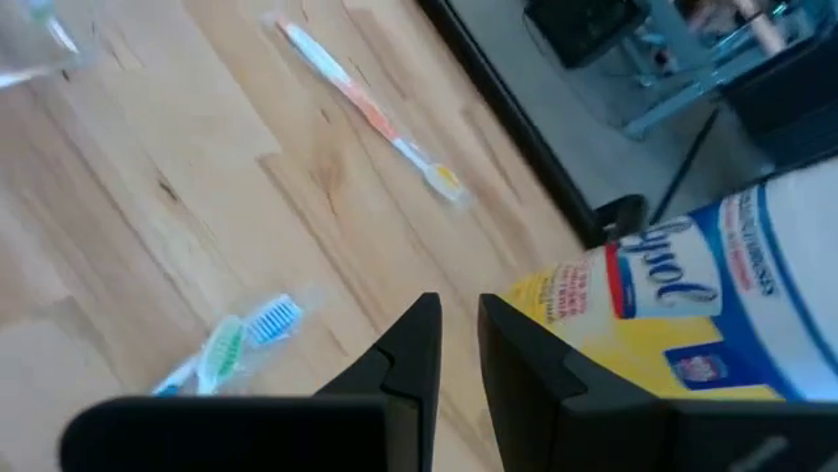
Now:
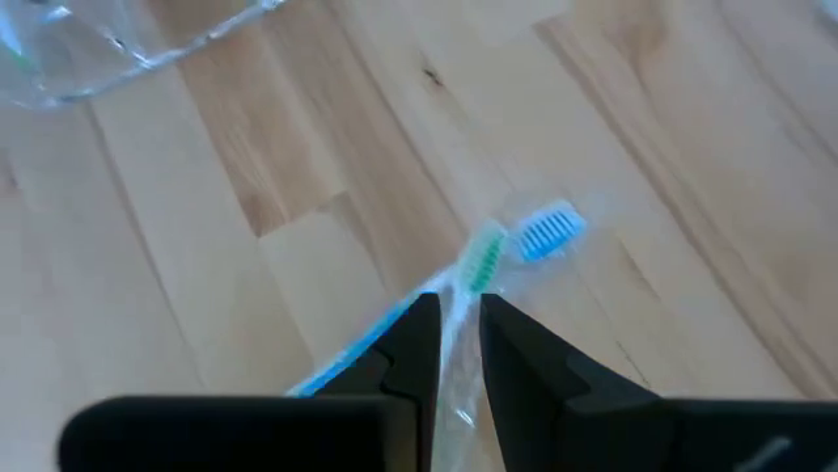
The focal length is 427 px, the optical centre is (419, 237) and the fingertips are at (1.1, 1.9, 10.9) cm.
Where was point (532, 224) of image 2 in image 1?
[262, 315]
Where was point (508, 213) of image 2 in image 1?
[241, 307]
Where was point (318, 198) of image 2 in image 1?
[34, 304]
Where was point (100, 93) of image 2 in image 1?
out of view
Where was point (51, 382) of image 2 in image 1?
out of view
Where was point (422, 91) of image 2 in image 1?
[157, 202]
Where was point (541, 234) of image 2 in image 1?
[270, 322]
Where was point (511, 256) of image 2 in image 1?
[248, 342]
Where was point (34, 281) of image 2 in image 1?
out of view
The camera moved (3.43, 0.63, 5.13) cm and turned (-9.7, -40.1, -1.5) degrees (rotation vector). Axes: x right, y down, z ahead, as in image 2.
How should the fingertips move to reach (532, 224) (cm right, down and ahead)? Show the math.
Match in image 1: (262, 315)
Lens distortion: small
Corrected for the turn = (262, 315) rotated by (9.7, 40.1, 1.5) degrees = (573, 239)
Disparity in x = 573 - 532 = 41 px
Pixels from centre = 573 - 419 = 154 px
Depth = (focal length * move right - pixels from centre * move ahead) / disparity = (427 * 3.43 - 154 * 5.13) / 41 = (1464.61 - 790.02) / 41 = 674.59 / 41 = 16.5 cm
Right of the camera = (x - centre x) * depth / focal length = (532 - 419) * 16.5 / 427 = 4.4 cm
Down from the camera = (y - centre y) * depth / focal length = (224 - 237) * 16.5 / 427 = -0.5 cm
Offset = (right, down, depth) - fingertips = (4.4, -0.5, 16.5) - (1.1, 1.9, 10.9) = (3.3, -2.4, 5.6) cm
Between the fingers? no
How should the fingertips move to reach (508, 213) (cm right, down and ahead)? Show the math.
Match in image 1: (241, 307)
Lens distortion: small
Corrected for the turn = (241, 307) rotated by (9.7, 40.1, 1.5) degrees = (554, 230)
Disparity in x = 554 - 508 = 46 px
Pixels from centre = 554 - 419 = 135 px
Depth = (focal length * move right - pixels from centre * move ahead) / disparity = (427 * 3.43 - 135 * 5.13) / 46 = (1464.61 - 692.55) / 46 = 772.06 / 46 = 16.8 cm
Right of the camera = (x - centre x) * depth / focal length = (508 - 419) * 16.8 / 427 = 3.5 cm
Down from the camera = (y - centre y) * depth / focal length = (213 - 237) * 16.8 / 427 = -0.9 cm
Offset = (right, down, depth) - fingertips = (3.5, -0.9, 16.8) - (1.1, 1.9, 10.9) = (2.4, -2.8, 5.9) cm
Between the fingers? no
